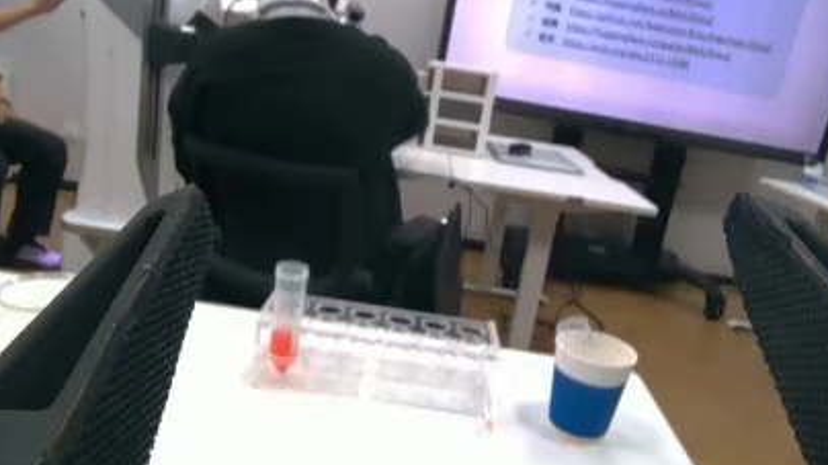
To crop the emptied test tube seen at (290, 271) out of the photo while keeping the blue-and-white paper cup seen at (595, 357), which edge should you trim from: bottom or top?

top

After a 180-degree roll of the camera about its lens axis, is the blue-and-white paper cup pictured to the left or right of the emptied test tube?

left

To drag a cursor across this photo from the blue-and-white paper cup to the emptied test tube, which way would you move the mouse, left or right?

left

